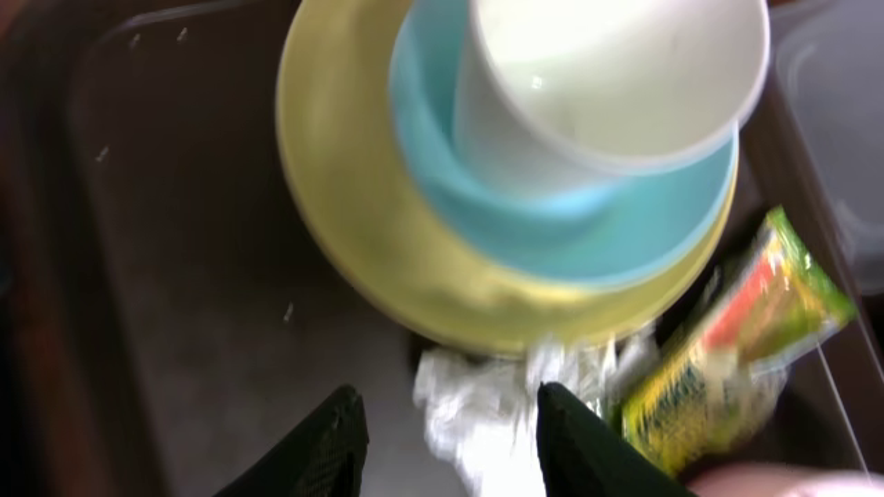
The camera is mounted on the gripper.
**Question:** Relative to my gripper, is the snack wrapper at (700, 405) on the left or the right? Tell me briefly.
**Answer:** With respect to the fingers, the snack wrapper at (700, 405) is located on the right.

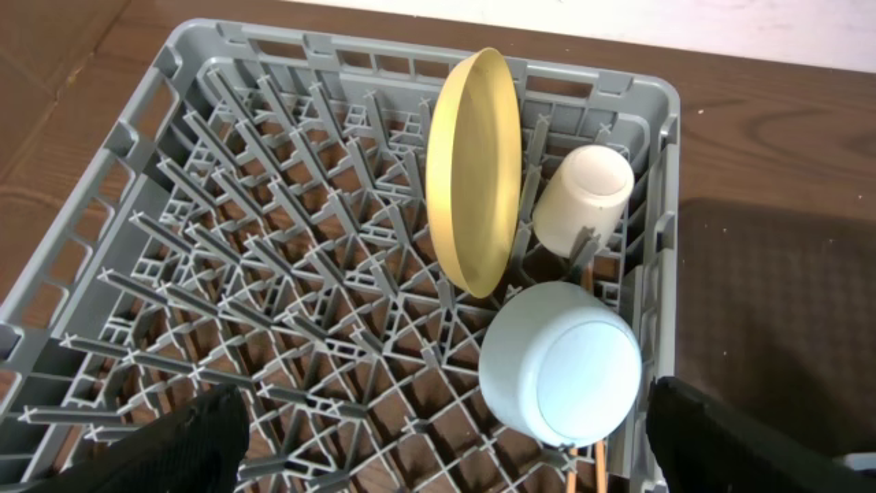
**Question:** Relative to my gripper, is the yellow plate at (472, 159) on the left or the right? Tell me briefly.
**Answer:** With respect to the fingers, the yellow plate at (472, 159) is located on the right.

